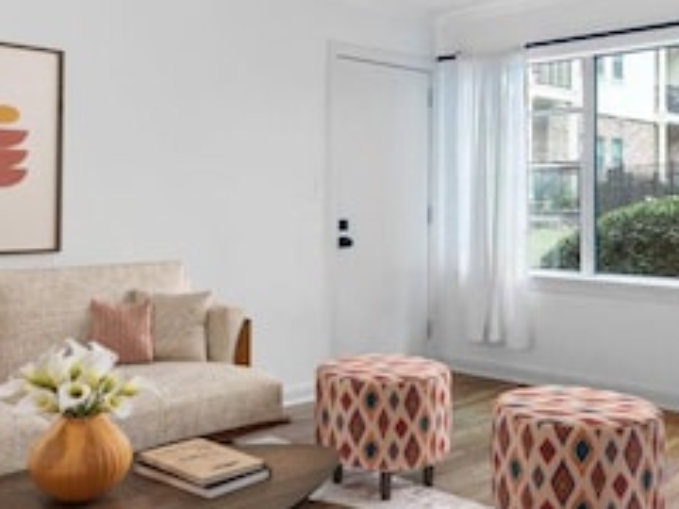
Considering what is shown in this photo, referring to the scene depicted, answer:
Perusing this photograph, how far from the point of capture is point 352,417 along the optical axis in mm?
3365

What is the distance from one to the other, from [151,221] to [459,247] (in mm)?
2364

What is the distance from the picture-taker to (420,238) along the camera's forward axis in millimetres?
5874

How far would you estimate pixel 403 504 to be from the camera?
333cm

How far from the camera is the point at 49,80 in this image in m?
3.87

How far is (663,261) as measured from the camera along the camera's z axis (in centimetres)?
507

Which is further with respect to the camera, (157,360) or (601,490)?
(157,360)

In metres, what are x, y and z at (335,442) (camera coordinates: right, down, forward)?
(-0.02, 0.76, 3.42)

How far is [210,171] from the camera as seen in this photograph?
4.56 meters

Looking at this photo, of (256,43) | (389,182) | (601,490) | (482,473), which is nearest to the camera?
(601,490)

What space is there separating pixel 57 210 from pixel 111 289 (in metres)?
0.47

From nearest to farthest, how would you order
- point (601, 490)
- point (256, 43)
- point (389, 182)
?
point (601, 490) → point (256, 43) → point (389, 182)

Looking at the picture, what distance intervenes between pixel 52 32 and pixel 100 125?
50cm

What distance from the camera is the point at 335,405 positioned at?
341cm

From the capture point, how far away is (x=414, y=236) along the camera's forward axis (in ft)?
19.1

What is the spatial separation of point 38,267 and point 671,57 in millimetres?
3782

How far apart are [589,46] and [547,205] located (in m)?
1.06

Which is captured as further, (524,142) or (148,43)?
(524,142)

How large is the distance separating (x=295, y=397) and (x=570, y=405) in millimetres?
2352

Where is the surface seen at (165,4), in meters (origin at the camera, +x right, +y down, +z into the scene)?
(-0.93, -1.33, 4.32)

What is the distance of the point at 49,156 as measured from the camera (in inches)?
153

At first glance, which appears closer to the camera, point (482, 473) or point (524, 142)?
point (482, 473)

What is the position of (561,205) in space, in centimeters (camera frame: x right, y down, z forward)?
(145, -34, 550)
